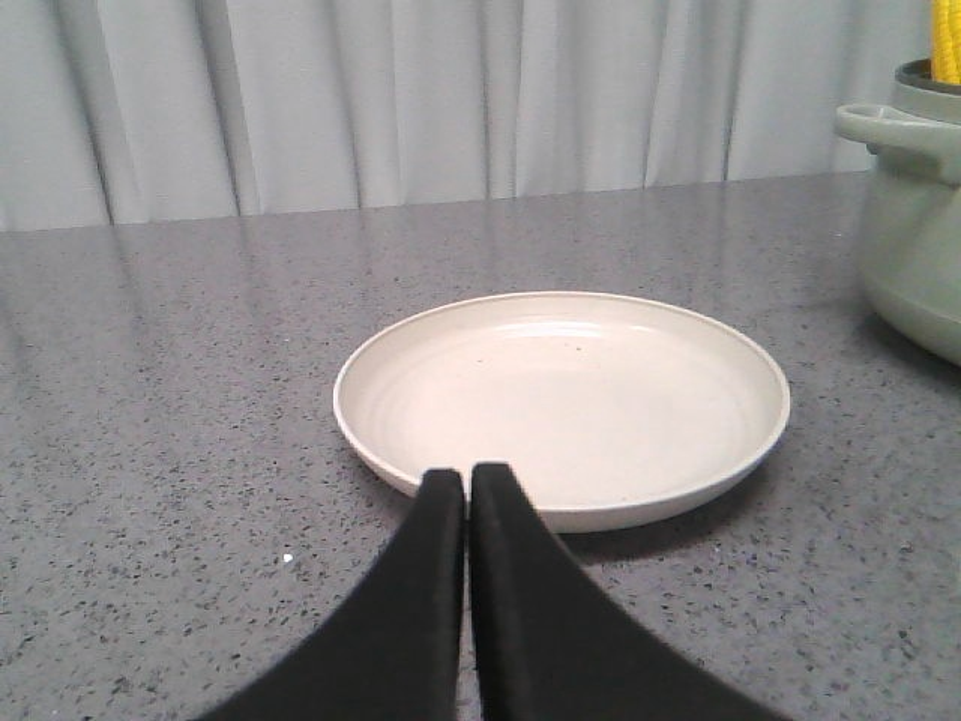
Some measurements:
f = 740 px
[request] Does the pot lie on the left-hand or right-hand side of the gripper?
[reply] right
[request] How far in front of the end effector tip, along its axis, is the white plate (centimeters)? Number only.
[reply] 20.5
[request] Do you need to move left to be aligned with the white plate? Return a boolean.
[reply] False
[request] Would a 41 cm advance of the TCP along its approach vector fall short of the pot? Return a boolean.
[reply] False
